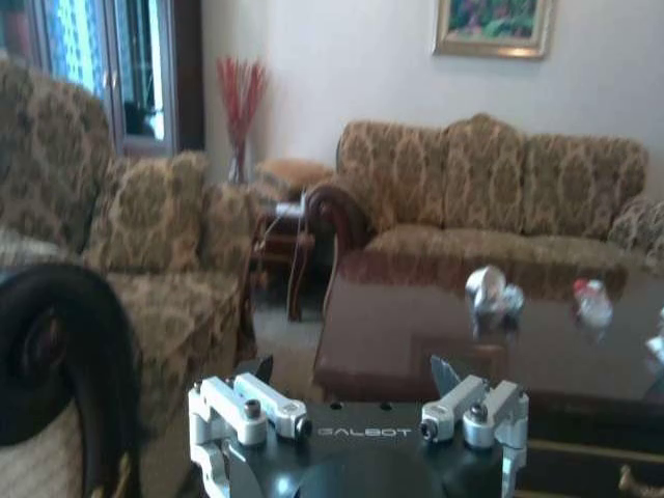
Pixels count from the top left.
Q1. Checking: how far is the spot at 240,269 from my camera right now? Report lengths in m. Tell me briefly.
A1. Looks like 1.38 metres.

Q2. Camera-to-spot at 326,363 range? Report lengths in m. Tell me briefly.
A2. Somewhere near 0.69 metres.

Q3. What's the 3D distance the spot at 168,269 to the spot at 450,105? Report lengths in m. Tell me briefly.
A3. Close to 2.27 metres.

Q4. Range to the spot at 47,273? Report lengths in m. Answer in a sentence.
A4. The spot at 47,273 sits about 0.56 metres away.

Q5. What is the Euclidean distance between the spot at 240,269 and the spot at 47,273? Report lengths in m. Answer in a sentence.
A5. I'd say 0.82 metres.

Q6. Tell me how far it is between the spot at 241,188 and the spot at 326,363. Report lengths in m. Answer in a sentence.
A6. The distance is about 0.99 metres.

Q7. What distance is the spot at 521,118 from the camera at? Report lengths in m. Tell me briefly.
A7. Approximately 2.62 metres.

Q8. Find the depth of the spot at 450,105. Report lengths in m. Answer in a sentence.
A8. I'd say 2.66 metres.

